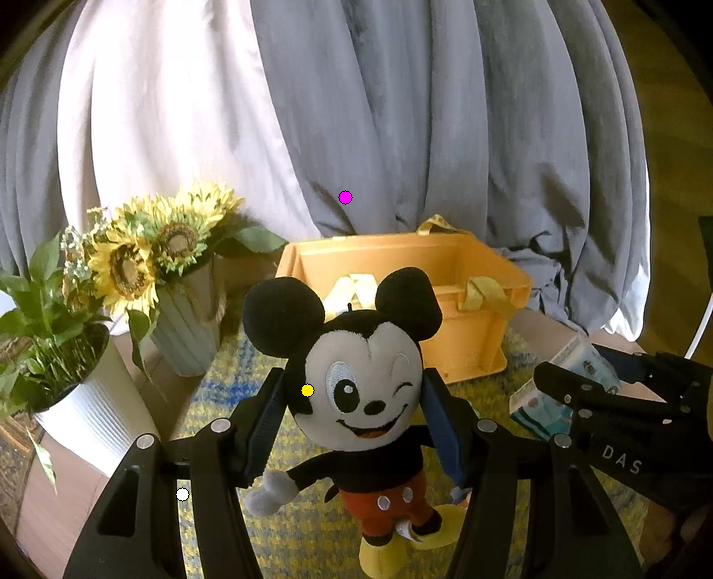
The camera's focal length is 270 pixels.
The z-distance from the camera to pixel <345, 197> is 0.409 meters.
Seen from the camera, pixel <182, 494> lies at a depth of 0.190 meters.
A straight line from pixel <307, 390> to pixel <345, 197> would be 0.366 meters long.
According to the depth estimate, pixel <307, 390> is 0.101 meters from the camera.
